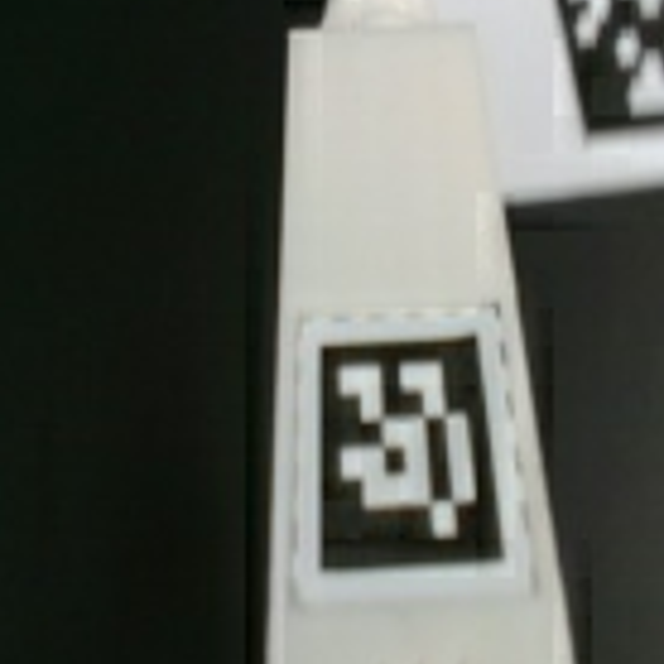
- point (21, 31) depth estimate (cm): 24.1
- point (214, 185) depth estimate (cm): 22.5
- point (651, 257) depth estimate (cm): 22.1
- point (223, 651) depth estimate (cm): 18.0
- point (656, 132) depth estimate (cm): 23.7
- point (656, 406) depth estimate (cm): 20.5
